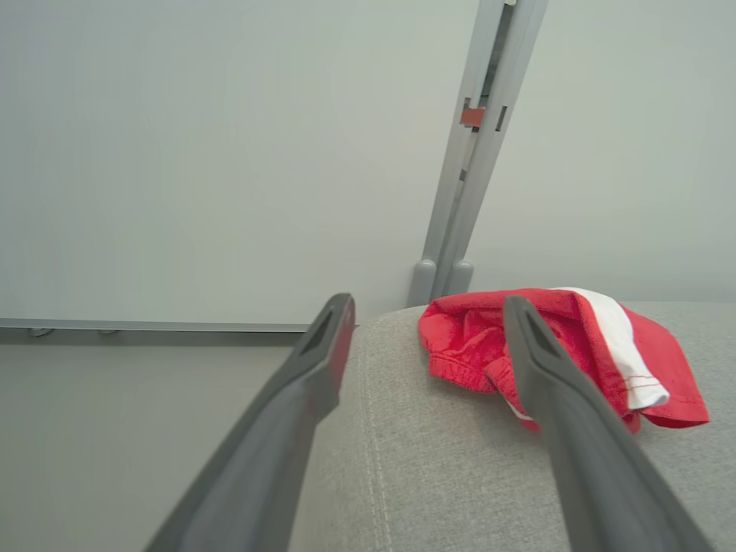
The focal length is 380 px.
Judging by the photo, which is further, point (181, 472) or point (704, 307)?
point (181, 472)

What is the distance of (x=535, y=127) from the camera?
533 millimetres

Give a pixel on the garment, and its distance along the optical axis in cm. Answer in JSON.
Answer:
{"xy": [587, 349], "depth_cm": 22.2}

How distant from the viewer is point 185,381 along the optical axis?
0.687 m

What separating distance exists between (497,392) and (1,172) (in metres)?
0.659

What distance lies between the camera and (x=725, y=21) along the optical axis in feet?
1.467

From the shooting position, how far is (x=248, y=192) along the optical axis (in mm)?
563

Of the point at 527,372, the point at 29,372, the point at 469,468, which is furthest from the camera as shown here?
the point at 29,372

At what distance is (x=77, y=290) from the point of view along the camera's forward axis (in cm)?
63.7

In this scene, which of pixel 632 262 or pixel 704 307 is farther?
pixel 632 262

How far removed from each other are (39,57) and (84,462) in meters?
0.523

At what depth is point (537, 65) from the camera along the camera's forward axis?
484 mm

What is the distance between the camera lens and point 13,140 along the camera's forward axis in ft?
1.630

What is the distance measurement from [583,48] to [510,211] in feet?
0.824

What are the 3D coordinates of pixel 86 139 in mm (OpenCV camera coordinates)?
(-354, -172, 504)

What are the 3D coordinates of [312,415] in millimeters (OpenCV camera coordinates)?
(-12, 30, 83)

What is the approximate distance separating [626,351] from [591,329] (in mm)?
22

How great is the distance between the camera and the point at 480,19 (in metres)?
0.453
